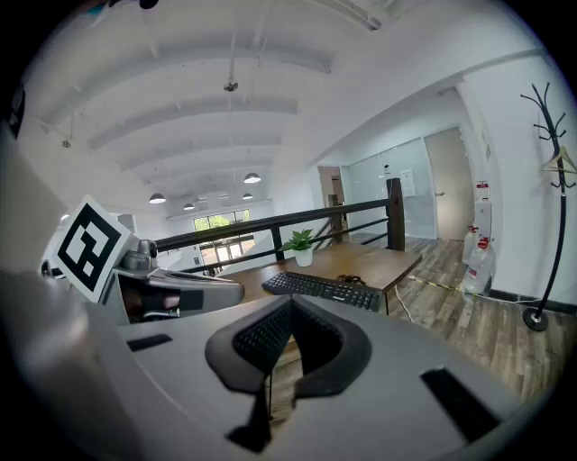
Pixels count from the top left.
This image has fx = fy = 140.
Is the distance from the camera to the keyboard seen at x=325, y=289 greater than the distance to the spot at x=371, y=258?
No
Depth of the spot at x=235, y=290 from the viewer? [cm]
Roughly 13.0 centimeters
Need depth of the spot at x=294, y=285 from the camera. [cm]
Roughly 49.5 centimeters
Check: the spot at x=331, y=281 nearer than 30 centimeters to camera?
No
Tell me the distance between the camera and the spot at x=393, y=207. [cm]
Roughly 147.3 centimeters
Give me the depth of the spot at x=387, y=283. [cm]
Roughly 40.4 centimeters
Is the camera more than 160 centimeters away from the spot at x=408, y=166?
Yes
